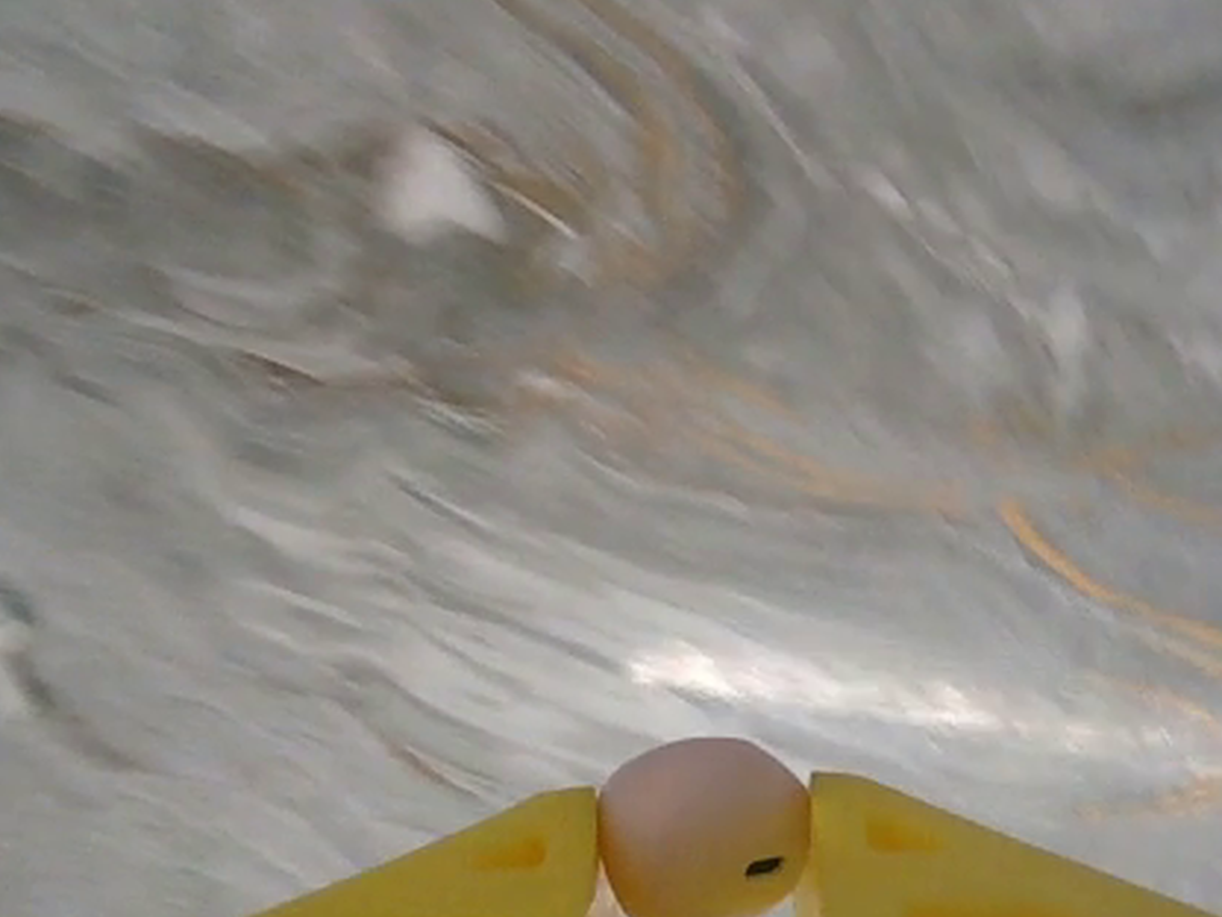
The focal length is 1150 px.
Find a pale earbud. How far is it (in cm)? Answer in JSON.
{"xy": [697, 839], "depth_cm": 8.1}
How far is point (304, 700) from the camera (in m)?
0.237
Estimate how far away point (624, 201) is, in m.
0.180
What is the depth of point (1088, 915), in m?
0.069
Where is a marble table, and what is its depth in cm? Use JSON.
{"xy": [985, 292], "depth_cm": 16.1}
